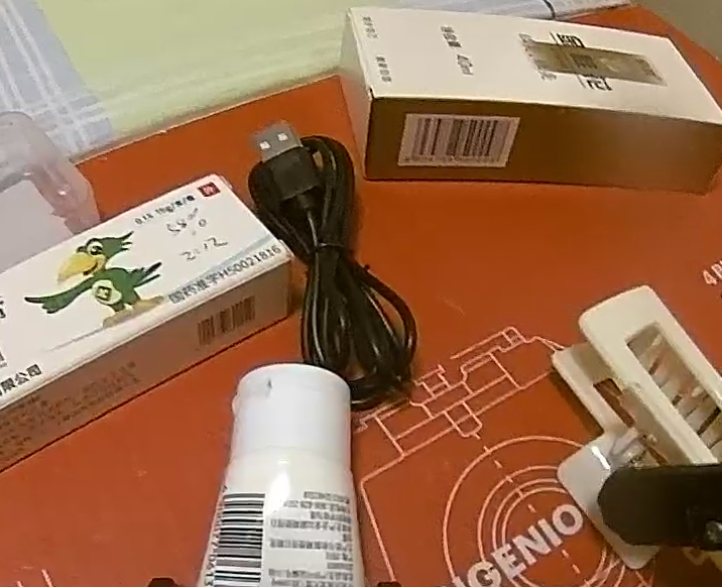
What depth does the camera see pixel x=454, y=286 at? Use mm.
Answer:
231
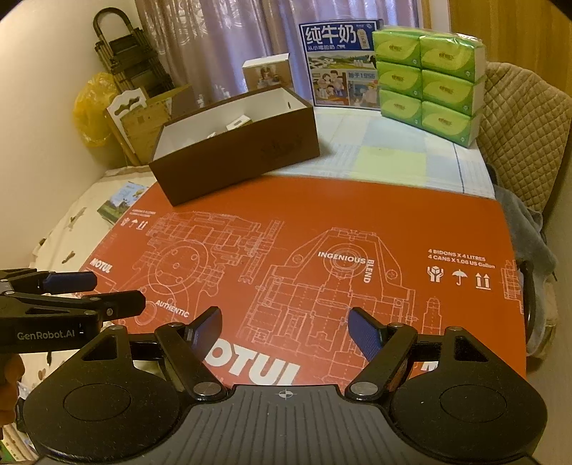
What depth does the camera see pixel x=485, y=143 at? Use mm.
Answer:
595
